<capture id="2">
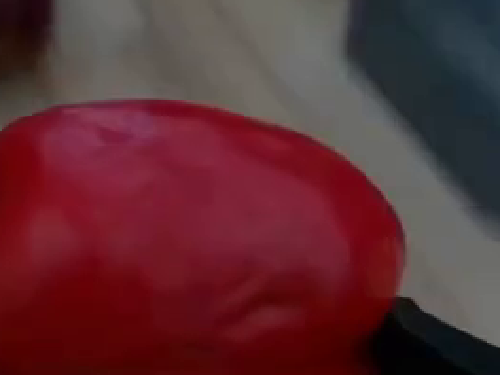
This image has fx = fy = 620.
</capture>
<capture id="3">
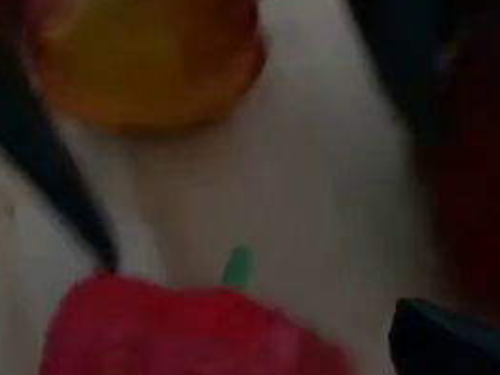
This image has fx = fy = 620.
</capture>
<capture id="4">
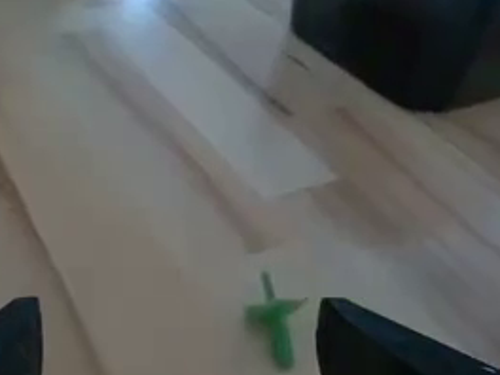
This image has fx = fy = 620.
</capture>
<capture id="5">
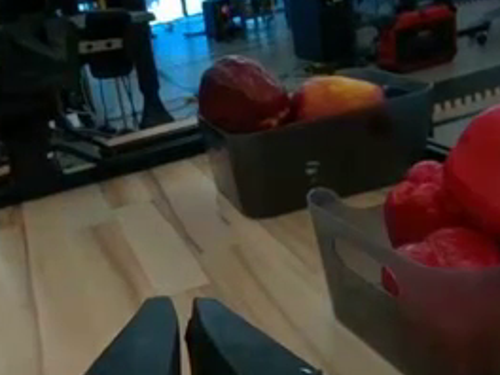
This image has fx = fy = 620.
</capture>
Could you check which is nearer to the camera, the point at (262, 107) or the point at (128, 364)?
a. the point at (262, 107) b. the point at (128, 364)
b.
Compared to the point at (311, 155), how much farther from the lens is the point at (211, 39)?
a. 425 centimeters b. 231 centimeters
a.
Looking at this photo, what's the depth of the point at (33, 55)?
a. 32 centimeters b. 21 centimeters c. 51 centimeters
c.
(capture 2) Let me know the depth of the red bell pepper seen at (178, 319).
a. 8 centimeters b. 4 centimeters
a.
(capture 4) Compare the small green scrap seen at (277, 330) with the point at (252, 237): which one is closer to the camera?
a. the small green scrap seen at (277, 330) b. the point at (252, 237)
a.
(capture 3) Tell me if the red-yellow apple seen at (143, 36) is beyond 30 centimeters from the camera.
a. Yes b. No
b.
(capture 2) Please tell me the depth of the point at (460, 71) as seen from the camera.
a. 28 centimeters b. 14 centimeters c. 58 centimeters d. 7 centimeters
a.
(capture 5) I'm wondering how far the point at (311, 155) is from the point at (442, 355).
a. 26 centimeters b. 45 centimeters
a.
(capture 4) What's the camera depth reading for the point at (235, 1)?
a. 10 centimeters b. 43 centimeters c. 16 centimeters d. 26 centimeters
b.
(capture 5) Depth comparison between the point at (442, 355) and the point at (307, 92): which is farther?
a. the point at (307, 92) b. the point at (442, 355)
a.
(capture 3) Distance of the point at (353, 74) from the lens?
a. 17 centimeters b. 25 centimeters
b.
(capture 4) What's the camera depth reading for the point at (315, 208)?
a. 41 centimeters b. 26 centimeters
b.
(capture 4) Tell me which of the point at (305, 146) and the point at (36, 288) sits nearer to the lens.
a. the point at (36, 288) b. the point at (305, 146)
a.
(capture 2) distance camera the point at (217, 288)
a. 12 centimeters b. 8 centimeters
b.
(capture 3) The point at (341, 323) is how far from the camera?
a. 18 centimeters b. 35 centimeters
a.
